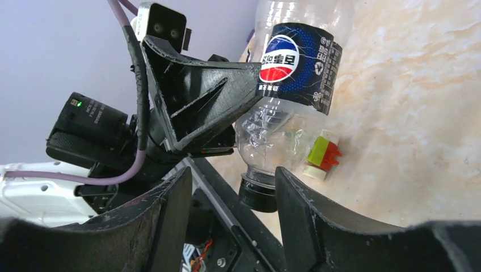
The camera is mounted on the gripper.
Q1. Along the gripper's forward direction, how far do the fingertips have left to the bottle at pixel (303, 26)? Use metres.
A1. Approximately 0.048 m

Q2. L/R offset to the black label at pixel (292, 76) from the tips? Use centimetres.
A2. Right 3.2 cm

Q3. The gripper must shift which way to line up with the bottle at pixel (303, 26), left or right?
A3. Right

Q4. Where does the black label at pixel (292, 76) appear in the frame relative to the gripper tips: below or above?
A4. Above

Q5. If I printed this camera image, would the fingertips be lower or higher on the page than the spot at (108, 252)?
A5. Higher

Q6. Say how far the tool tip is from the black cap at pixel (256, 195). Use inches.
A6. Approximately 0.9 in

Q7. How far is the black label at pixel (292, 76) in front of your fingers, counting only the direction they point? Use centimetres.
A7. Approximately 2.8 cm

